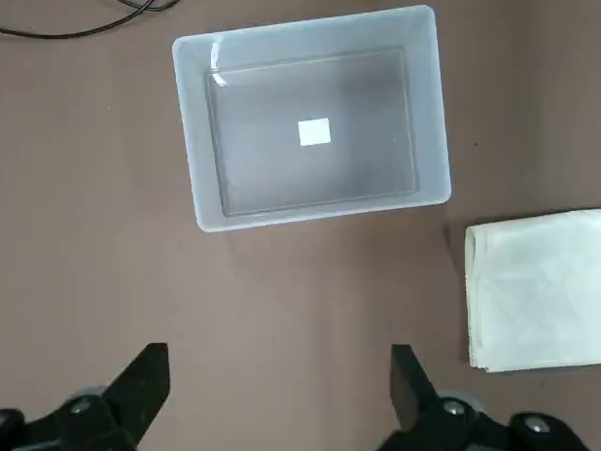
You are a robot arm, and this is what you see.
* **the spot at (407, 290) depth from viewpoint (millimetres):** 583
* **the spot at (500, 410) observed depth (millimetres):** 595
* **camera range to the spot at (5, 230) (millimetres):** 584
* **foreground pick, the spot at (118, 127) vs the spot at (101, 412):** spot at (101, 412)
